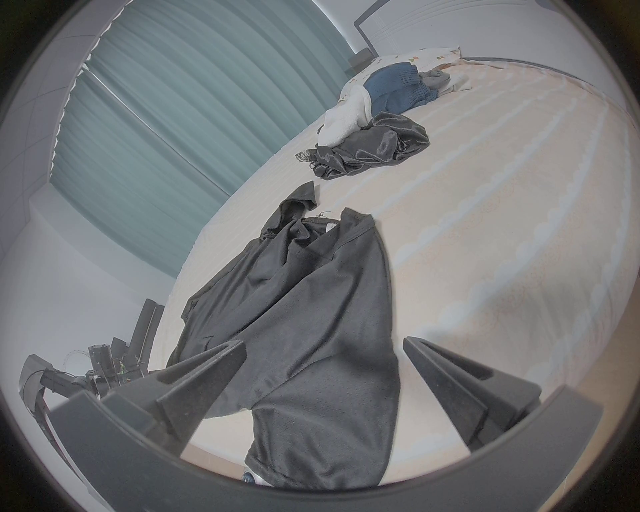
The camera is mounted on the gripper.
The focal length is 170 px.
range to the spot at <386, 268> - 6.4 in
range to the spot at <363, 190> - 10.0 in
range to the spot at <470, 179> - 5.9 in
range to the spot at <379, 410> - 3.6 in
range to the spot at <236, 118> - 43.7 in
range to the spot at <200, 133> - 43.4 in
